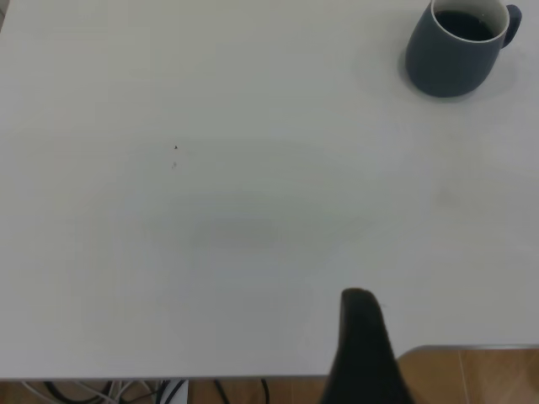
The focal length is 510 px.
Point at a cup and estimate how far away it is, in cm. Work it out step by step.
Location: (451, 60)
Endpoints: (418, 22), (494, 62)
Size in the image = sqrt((494 - 418)^2 + (62 - 22)^2) = 86 px
Actual size: about 9.0 cm
Distance = focal length * actual size / size in the image = 510 * 9.0 / 86 = 53.4 cm
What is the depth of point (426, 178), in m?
0.552
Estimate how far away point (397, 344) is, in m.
0.476
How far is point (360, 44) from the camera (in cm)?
62.9
